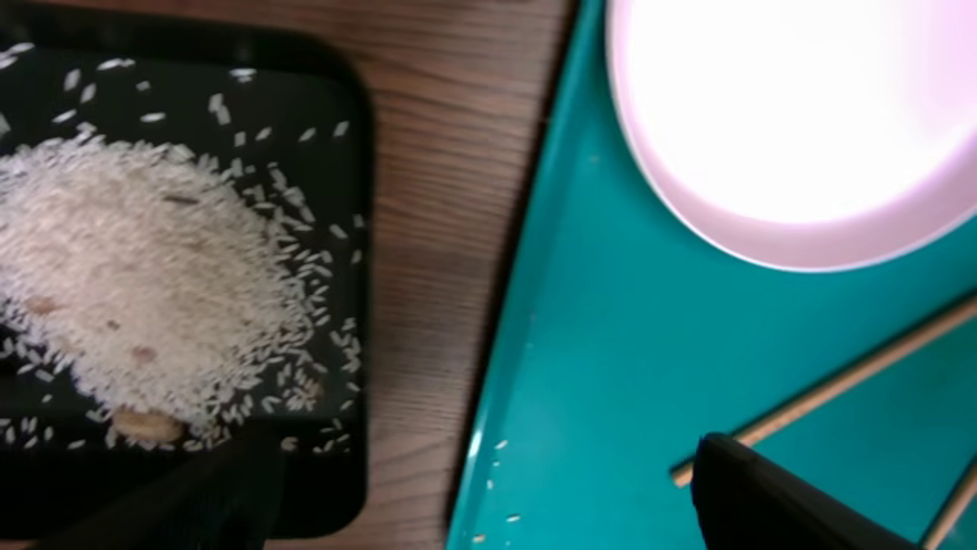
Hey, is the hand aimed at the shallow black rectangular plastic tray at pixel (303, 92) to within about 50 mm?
nope
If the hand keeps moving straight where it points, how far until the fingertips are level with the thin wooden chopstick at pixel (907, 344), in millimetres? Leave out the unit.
131
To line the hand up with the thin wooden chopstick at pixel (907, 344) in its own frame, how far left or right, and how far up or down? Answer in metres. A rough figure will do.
0.20 right and 0.06 down
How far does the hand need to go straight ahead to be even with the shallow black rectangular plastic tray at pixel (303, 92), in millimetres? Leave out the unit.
120
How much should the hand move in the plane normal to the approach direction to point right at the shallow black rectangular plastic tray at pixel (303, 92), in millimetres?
68 left and 53 up
